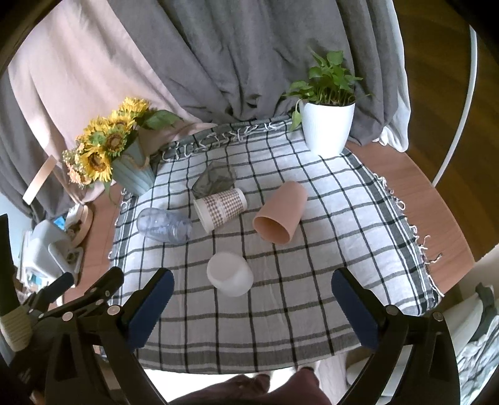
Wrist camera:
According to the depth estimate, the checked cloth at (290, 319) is 10.7 inches from the camera.
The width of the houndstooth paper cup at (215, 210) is 2.3 inches.
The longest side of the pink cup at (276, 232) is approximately 4.8 inches.
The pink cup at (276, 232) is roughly 2.7 inches across.
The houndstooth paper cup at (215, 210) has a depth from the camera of 14.0 inches.
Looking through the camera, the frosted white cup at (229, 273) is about 10.8 inches away.
